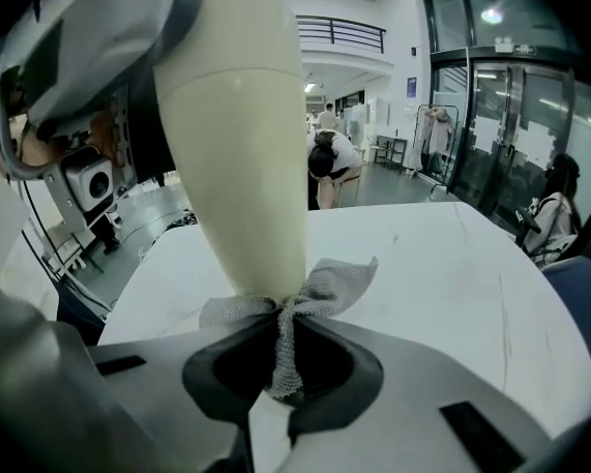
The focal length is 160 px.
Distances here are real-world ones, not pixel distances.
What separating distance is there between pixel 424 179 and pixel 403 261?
384.0 centimetres

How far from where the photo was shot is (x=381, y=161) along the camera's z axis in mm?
3503

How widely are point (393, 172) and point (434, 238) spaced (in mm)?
3714

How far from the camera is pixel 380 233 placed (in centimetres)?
21.4

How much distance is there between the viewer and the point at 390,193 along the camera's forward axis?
2.21 meters

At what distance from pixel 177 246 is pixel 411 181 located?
3.60 meters

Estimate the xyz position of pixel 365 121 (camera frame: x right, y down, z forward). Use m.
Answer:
(1.893, -3.050, 3.423)

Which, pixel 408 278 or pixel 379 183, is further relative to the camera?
pixel 379 183

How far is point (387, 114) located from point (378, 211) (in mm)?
4482

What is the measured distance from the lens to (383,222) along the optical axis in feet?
0.76

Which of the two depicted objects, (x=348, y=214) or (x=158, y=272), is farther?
(x=348, y=214)

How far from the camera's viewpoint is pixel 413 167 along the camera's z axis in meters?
2.67

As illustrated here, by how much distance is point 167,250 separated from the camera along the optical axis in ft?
0.63

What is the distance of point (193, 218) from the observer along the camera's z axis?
1544mm

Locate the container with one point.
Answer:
(235, 135)

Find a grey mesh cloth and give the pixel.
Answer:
[293, 306]

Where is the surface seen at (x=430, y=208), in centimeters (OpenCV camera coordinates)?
(27.3, -5.7, 26.0)

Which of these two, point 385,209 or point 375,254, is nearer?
point 375,254

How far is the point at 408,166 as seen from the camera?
109.19 inches
